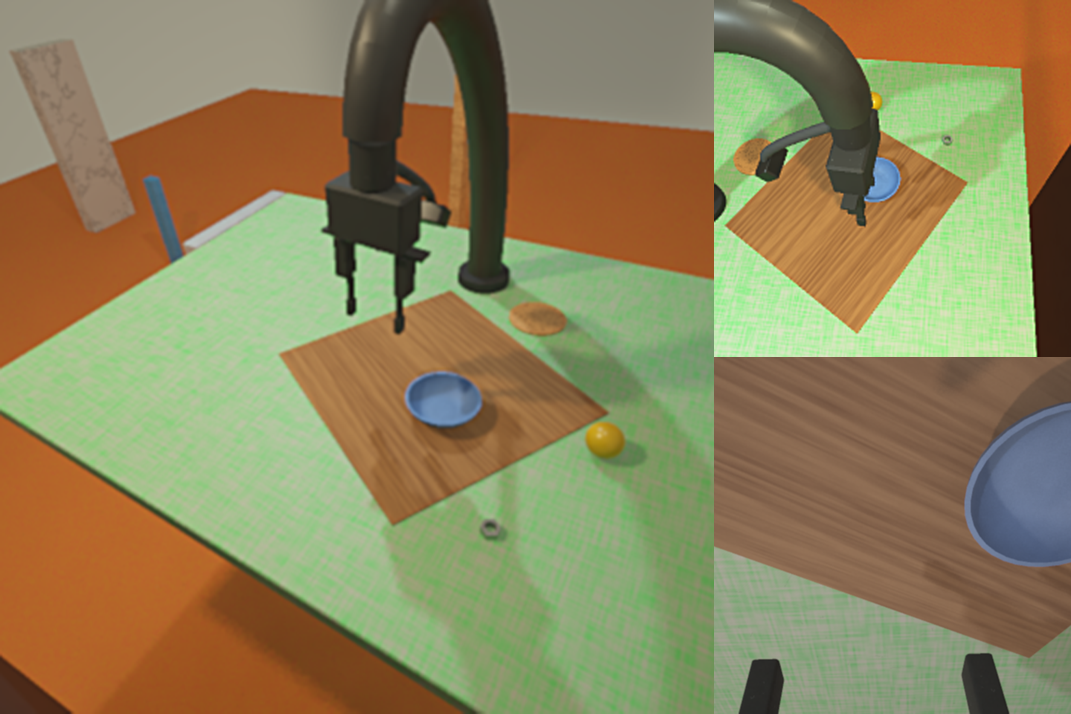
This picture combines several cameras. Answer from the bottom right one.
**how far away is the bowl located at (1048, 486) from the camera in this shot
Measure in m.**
About 0.229 meters.

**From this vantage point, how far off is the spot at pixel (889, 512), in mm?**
About 242 millimeters.

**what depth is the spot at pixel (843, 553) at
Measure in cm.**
About 26.2 centimeters.

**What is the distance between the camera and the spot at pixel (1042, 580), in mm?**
About 281 millimeters.

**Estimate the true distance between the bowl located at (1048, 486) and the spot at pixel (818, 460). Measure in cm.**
About 12.9 centimeters.

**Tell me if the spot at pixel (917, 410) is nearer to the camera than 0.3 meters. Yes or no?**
Yes.

